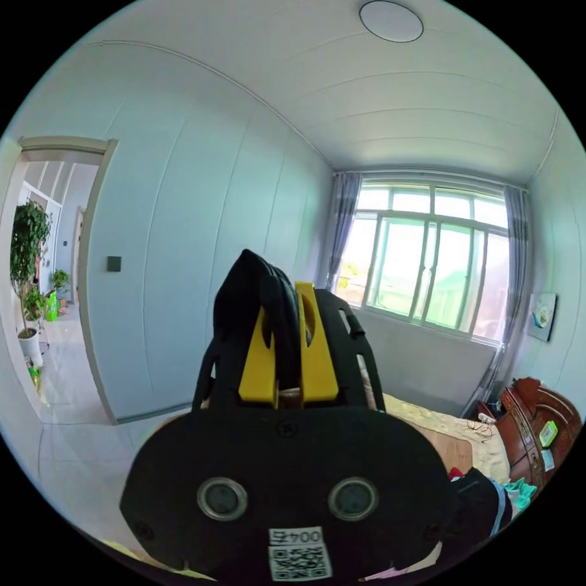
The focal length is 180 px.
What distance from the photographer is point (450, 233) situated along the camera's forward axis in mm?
1911

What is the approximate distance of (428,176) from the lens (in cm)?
195.5

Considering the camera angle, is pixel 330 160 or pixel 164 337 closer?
pixel 164 337

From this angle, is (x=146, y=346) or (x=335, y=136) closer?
(x=146, y=346)

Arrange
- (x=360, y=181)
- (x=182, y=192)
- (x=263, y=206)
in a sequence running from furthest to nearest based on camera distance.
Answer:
(x=360, y=181) > (x=263, y=206) > (x=182, y=192)

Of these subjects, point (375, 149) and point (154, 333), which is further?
point (375, 149)

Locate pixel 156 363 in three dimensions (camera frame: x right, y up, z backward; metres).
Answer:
(-1.225, -0.634, -1.287)

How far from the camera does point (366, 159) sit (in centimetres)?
225.1

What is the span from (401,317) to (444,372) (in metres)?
1.03

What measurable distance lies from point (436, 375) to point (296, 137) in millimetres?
3779

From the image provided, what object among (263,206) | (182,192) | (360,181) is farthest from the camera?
(360,181)

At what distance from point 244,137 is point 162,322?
1.96m

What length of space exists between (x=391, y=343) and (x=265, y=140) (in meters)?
3.10

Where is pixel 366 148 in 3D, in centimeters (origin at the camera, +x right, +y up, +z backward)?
(106.4, 206.5, -199.4)

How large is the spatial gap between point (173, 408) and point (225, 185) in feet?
7.64

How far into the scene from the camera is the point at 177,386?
4.844 ft

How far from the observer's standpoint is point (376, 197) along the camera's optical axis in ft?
8.44

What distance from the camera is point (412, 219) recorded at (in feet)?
7.42

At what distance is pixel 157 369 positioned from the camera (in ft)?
4.25

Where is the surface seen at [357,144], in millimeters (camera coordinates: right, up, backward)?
(919, 2089, -1967)

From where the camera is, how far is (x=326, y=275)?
303.9cm

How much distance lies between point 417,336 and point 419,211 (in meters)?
1.82

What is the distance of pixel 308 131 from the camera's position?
6.245 feet
